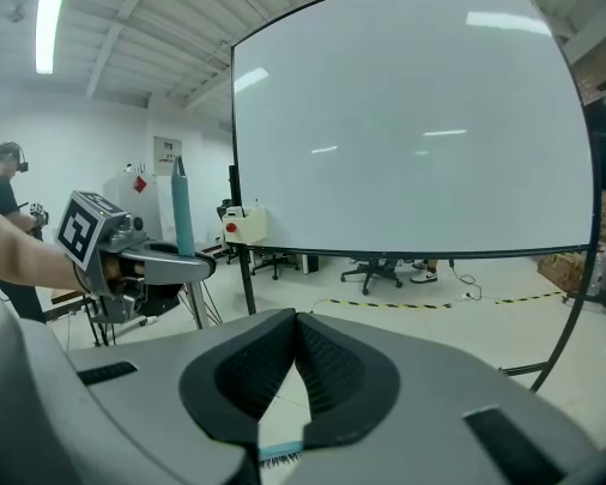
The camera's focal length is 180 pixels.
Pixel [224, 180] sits 3.29 m from the camera.
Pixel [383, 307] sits 1.54 m from the camera.
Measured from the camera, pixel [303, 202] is 0.53 m away.
